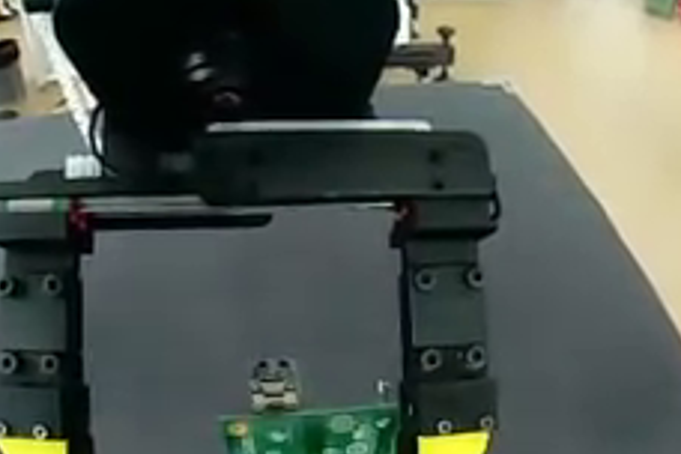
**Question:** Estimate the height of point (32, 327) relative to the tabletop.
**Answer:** 19.4 cm

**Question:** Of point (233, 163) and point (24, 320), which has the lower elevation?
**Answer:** Point (24, 320)

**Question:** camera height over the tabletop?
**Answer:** 30.1 cm

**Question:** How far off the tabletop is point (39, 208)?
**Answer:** 21.7 cm

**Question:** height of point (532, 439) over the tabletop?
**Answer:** 0.0 cm

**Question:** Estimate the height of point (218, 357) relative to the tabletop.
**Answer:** 0.0 cm

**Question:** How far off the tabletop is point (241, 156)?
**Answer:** 22.6 cm

